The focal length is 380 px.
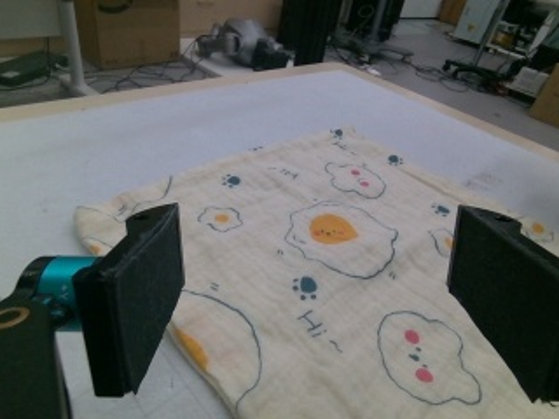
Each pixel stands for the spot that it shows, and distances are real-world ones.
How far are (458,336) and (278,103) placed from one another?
1.051ft

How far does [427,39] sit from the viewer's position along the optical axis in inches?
173.21

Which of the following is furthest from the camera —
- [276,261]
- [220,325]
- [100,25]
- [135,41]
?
[135,41]

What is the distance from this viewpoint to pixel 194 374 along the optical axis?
17.1cm

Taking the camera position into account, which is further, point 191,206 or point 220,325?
point 191,206

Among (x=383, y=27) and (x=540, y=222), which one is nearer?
(x=540, y=222)

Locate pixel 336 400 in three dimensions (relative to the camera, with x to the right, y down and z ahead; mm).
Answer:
(26, 87, 172)

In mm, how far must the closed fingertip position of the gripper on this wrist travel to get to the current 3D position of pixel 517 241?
53

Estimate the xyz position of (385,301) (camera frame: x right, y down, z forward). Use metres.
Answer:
(0.063, 0.054, 0.225)

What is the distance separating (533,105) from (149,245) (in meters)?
3.253

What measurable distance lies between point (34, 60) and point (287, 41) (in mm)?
1753

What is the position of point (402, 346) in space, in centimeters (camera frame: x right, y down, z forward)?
(6.5, 7.3, 20.0)

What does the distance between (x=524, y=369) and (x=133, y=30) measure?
2.464 meters

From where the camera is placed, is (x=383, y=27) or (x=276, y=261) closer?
(x=276, y=261)

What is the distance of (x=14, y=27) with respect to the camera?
1.503 metres

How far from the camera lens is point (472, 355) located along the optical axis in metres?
0.203

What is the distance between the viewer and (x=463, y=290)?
0.095 meters

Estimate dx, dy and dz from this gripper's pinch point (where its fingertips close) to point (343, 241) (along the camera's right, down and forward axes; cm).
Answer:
(3.4, 1.5, 14.8)

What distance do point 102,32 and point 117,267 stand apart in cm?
235.7

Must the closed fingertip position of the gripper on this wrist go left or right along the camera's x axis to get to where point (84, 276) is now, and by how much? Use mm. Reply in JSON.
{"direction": "left", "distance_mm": 43}

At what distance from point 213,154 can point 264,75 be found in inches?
10.35

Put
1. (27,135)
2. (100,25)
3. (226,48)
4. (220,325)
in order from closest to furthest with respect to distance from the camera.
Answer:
1. (220,325)
2. (27,135)
3. (100,25)
4. (226,48)

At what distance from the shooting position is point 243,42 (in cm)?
234.5

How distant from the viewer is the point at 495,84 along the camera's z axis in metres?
3.087

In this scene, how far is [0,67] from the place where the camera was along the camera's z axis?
6.054 feet

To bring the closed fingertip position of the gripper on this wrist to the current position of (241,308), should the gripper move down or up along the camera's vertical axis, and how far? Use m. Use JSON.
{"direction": "down", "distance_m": 0.046}

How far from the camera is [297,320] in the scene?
204 millimetres
